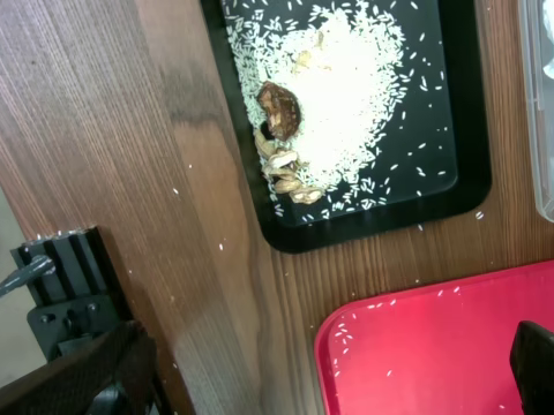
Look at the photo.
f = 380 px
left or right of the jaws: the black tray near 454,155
right

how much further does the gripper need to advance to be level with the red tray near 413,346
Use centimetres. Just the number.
20.9

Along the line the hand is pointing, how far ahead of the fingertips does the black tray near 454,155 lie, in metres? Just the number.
0.252

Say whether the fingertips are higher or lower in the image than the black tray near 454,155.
lower

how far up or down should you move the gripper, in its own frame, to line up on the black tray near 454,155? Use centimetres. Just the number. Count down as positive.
3.2

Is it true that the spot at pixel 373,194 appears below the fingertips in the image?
no

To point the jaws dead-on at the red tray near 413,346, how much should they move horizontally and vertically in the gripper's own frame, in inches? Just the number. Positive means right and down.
(3.2, 8.7)

